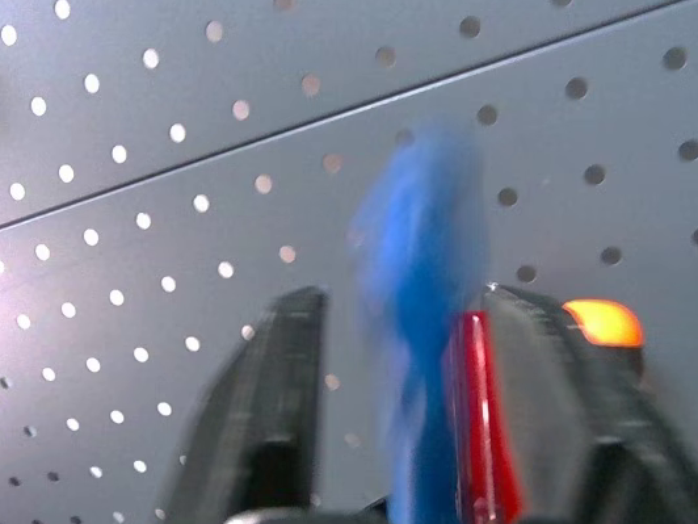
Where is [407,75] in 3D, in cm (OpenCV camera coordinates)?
(1.9, -6.2, 17.1)

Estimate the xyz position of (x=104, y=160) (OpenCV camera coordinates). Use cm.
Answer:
(-9.6, -4.0, 20.5)

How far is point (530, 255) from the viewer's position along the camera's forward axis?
180 mm

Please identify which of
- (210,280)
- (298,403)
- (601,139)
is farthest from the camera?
(210,280)

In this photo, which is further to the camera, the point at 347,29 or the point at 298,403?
the point at 347,29

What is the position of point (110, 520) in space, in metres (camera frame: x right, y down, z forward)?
(-0.117, 0.128, 0.255)

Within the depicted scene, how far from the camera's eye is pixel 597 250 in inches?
6.87

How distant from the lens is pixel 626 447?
6.4cm

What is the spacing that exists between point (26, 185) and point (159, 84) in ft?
0.253

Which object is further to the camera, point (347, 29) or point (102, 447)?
point (102, 447)

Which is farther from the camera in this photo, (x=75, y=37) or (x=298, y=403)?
(x=75, y=37)

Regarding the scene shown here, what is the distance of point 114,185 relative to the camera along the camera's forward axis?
0.207 metres

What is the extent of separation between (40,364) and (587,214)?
24.1 cm

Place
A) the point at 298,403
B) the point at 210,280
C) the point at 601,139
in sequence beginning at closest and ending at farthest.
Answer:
1. the point at 298,403
2. the point at 601,139
3. the point at 210,280

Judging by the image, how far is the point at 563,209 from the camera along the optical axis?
0.568ft

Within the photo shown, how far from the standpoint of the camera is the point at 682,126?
0.514 ft

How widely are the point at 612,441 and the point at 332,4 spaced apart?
0.156 meters

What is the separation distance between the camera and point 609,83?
6.22 inches

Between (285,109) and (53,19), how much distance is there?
9.5 centimetres

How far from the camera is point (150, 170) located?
7.95 inches

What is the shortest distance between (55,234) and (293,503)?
0.643ft

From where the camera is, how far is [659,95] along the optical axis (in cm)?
15.6

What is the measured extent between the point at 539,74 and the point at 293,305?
0.118 metres
